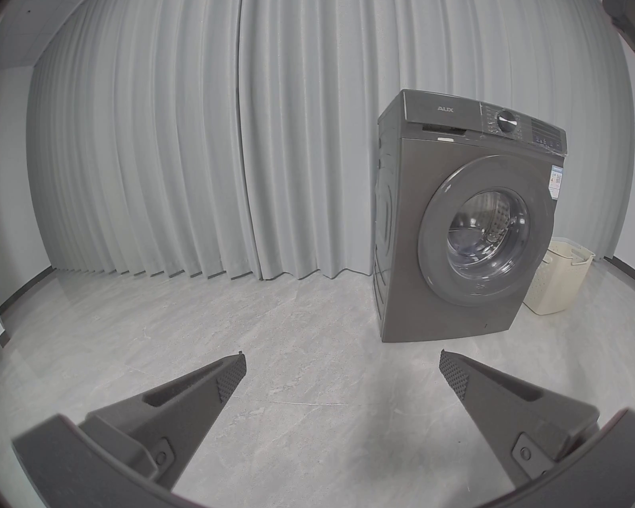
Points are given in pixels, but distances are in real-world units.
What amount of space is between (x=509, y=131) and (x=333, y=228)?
34.46 inches

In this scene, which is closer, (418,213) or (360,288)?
(418,213)

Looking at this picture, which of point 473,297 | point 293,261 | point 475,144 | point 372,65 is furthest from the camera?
point 293,261

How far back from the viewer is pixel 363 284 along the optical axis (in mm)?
1142

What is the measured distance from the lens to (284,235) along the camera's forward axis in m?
1.16

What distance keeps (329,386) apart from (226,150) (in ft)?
3.84

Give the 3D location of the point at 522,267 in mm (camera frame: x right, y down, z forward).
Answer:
(722, 52, 519)

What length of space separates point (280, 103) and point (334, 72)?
304mm

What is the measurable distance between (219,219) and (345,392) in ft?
3.43

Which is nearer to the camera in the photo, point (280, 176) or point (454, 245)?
point (454, 245)

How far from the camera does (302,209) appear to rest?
1086mm

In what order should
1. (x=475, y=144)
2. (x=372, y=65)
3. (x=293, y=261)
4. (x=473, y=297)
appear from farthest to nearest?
(x=293, y=261), (x=372, y=65), (x=473, y=297), (x=475, y=144)

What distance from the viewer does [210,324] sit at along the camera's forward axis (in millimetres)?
925

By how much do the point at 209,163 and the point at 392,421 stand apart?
1.33 m

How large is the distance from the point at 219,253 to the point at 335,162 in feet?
2.97

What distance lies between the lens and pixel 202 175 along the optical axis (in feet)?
3.40

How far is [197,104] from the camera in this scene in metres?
0.85

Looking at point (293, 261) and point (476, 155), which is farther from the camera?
point (293, 261)

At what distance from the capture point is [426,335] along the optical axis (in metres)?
0.69

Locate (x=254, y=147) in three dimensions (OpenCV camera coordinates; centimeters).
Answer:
(-31.7, -52.1, 93.1)

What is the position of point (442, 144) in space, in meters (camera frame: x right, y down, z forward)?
(0.305, -0.275, 0.415)

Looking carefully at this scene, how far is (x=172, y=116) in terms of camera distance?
86.6 centimetres

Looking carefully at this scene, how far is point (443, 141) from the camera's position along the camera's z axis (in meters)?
0.41
